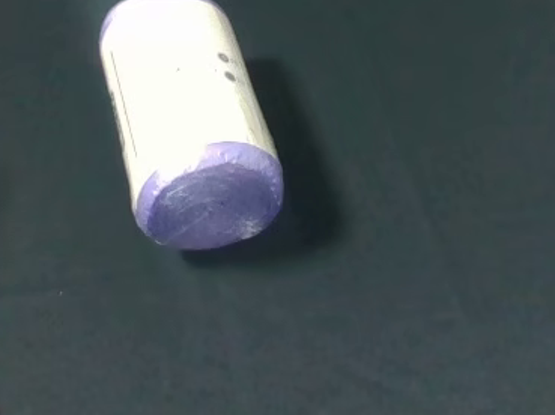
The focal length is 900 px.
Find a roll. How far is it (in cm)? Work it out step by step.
Location: (205, 176)
Edges: (119, 132), (258, 103)
Apparent size = sqrt((258 - 119)^2 + (132 - 103)^2) = 142 px
True size ≈ 6.3 cm
Depth = focal length * true size / apparent size = 900 * 6.3 / 142 = 39.9 cm
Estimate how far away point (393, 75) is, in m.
0.47
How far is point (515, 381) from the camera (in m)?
0.35
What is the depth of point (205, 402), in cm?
36.1
